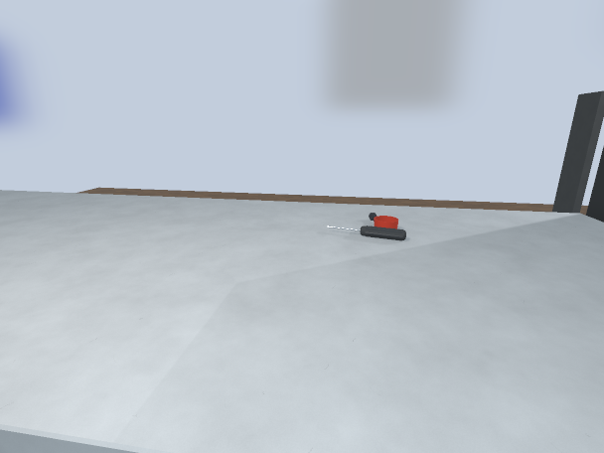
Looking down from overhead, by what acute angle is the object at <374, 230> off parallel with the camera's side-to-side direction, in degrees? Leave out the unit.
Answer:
21
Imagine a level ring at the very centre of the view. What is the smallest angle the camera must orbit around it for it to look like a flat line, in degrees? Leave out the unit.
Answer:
17
